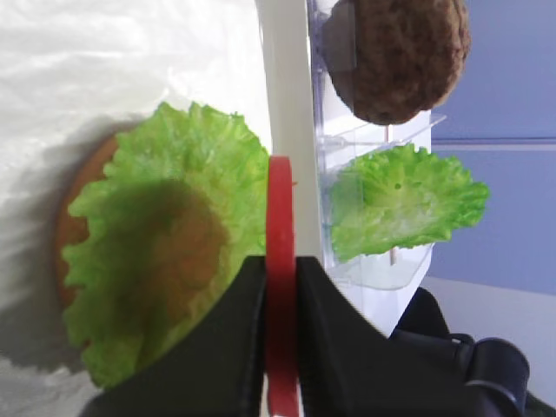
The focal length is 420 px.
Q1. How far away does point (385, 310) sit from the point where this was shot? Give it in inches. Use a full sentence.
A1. Relative to the camera, point (385, 310) sits at a depth of 18 inches.

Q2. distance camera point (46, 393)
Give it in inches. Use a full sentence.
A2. From the lens, point (46, 393) is about 5 inches away.

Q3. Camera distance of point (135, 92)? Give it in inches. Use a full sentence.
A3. The depth at point (135, 92) is 6 inches.

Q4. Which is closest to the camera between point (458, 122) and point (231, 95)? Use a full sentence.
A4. Between point (458, 122) and point (231, 95), the one closer to the camera is point (231, 95).

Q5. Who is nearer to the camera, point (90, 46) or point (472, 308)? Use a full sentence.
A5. Depth-wise, of point (90, 46) and point (472, 308), the nearer is point (90, 46).

